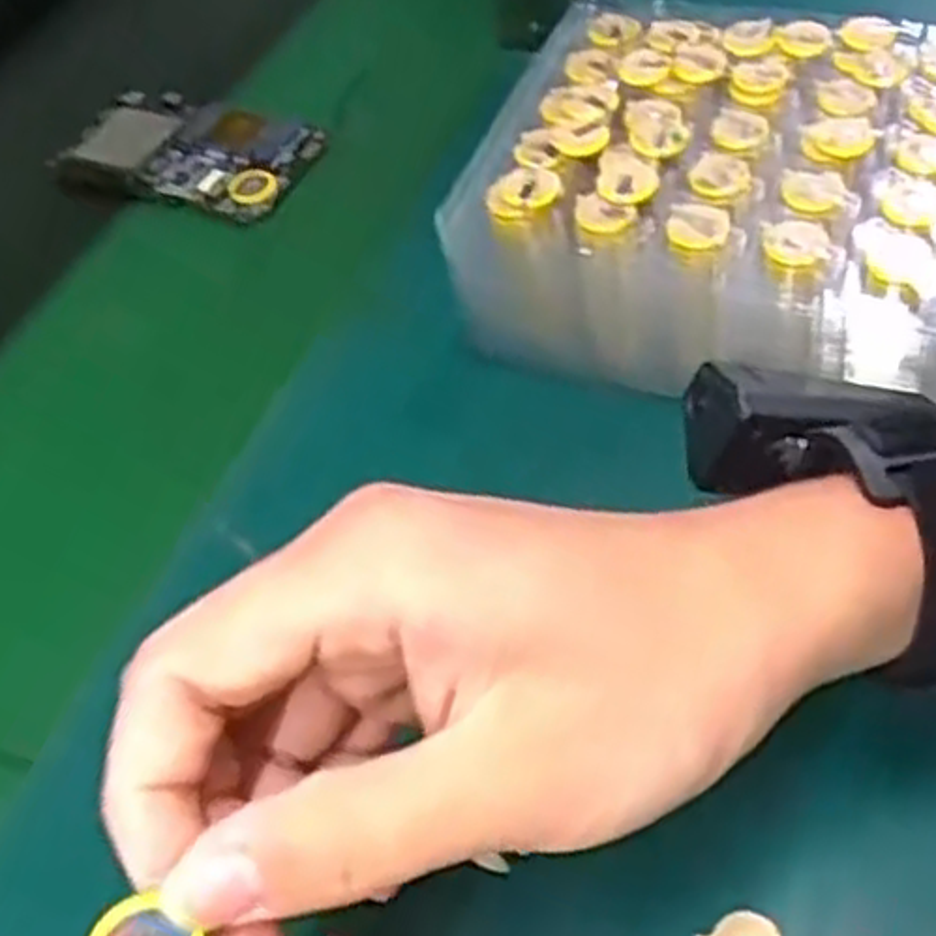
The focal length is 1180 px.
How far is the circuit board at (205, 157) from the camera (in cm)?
54.8
